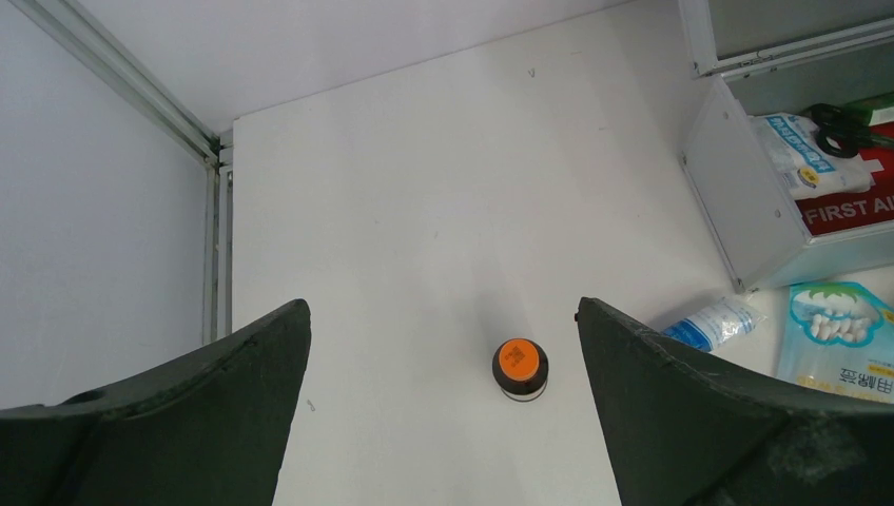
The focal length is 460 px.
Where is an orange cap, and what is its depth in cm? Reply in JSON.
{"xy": [520, 357], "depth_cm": 32.8}
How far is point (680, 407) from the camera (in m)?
0.09
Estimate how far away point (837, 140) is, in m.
0.40
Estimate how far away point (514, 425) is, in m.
0.40
